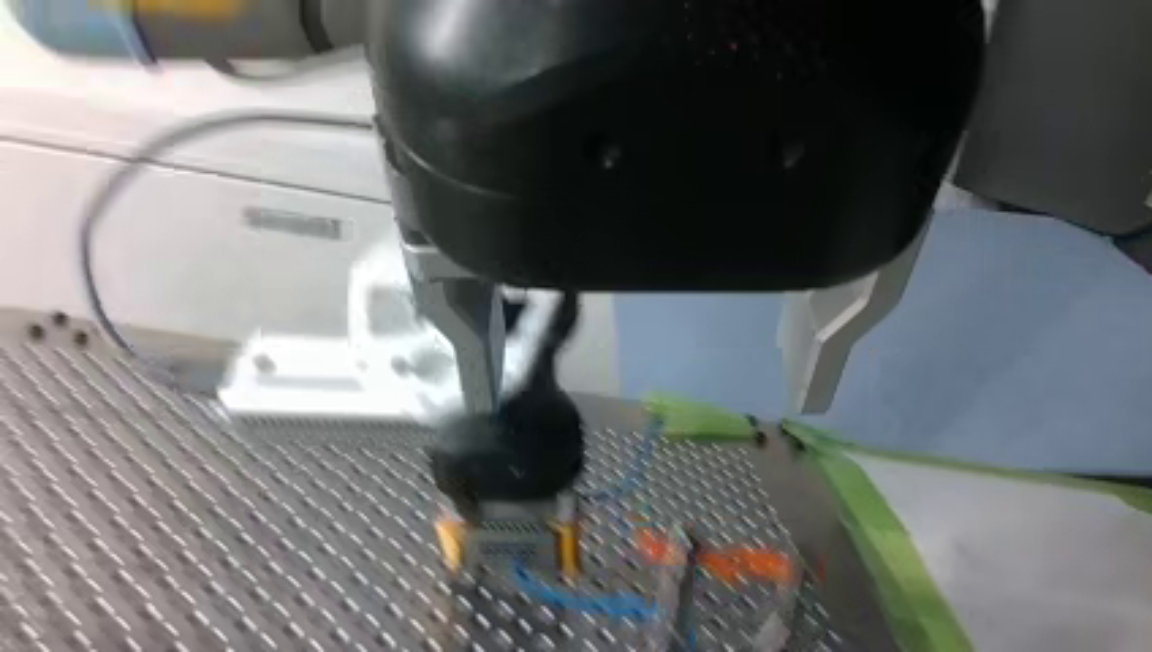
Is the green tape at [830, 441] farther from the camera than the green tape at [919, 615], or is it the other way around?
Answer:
the green tape at [830, 441]
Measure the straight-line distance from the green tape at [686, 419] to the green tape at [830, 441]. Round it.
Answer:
approximately 5 in
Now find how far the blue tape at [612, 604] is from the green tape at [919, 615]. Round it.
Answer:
approximately 7 in
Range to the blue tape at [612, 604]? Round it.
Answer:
approximately 16 in
